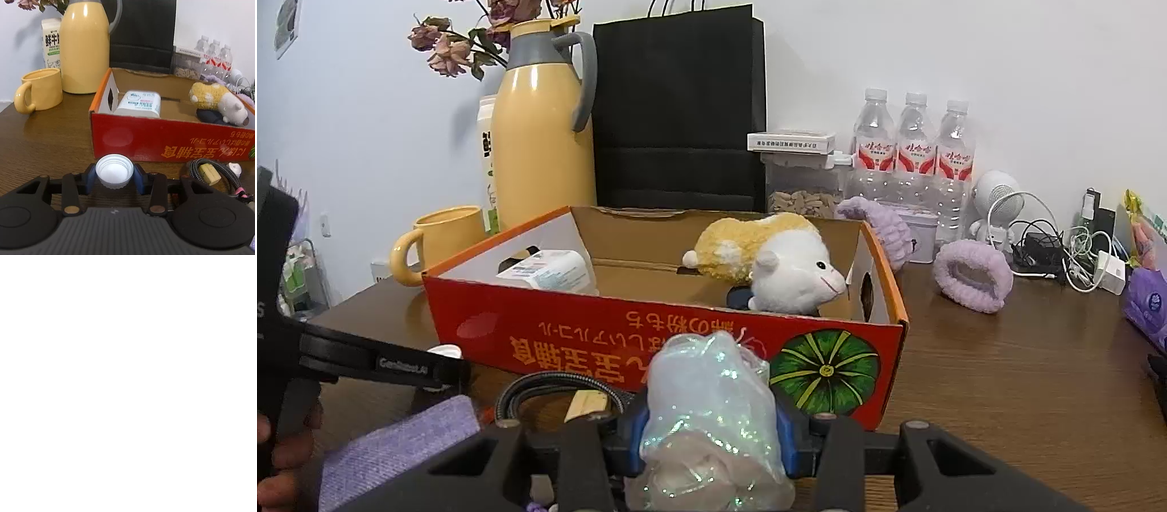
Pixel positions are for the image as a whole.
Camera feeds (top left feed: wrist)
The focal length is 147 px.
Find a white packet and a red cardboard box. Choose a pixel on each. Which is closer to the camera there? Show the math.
White packet: at (139, 105), depth ≈ 20.0 cm
Red cardboard box: at (155, 141), depth ≈ 16.1 cm
Comparison: 16.1 < 20.0
Answer: red cardboard box
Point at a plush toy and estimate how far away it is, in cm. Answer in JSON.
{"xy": [218, 102], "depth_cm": 23.9}
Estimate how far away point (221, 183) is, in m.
0.153
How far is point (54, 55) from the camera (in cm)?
39.1
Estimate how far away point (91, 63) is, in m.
0.324
